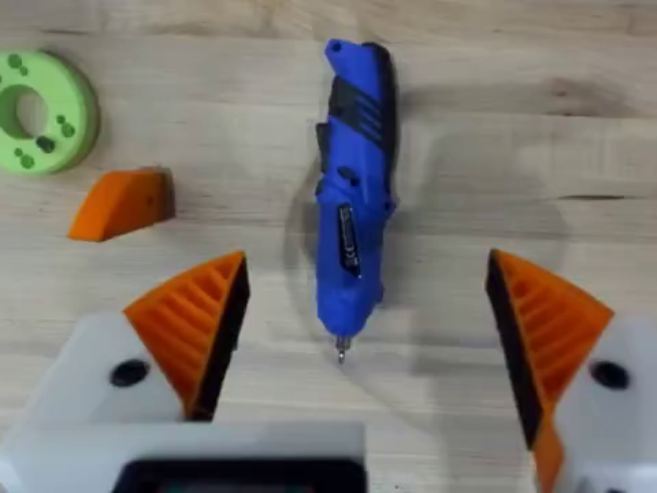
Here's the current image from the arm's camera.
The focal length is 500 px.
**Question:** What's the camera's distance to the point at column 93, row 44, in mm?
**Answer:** I'd say 370 millimetres.

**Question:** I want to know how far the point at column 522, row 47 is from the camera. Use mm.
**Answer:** That's 346 millimetres.

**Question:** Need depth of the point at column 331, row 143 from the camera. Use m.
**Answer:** Its depth is about 0.337 metres.

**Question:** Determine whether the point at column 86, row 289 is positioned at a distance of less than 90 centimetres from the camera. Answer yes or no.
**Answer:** Yes

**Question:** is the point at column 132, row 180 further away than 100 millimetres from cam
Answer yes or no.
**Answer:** Yes

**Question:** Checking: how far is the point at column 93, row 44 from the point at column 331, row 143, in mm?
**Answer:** It's about 192 millimetres.

